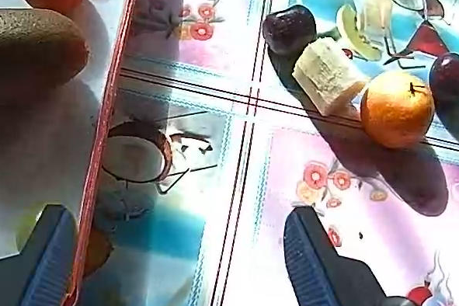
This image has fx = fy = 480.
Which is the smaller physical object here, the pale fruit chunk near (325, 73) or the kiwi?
The pale fruit chunk.
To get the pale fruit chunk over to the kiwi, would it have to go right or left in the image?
Left.
